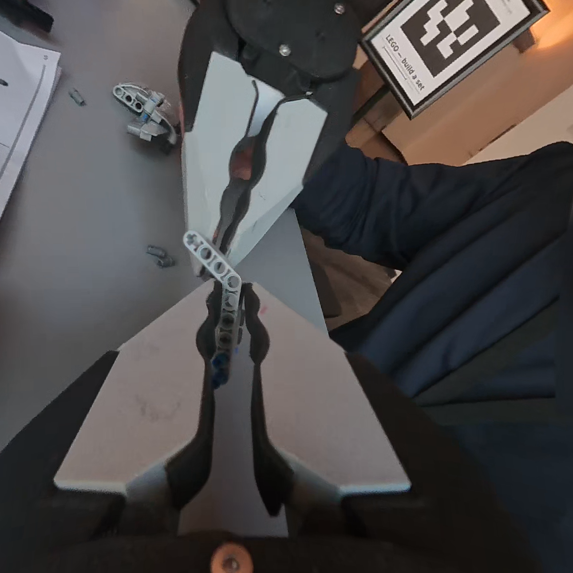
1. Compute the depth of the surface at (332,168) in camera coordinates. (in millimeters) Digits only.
406
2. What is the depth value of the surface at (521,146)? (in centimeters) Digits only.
300.6
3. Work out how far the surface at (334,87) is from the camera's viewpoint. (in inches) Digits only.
7.8
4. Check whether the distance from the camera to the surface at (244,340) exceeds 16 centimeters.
Yep.
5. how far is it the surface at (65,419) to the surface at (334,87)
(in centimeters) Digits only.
19.5
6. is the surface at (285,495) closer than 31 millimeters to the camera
Nope.
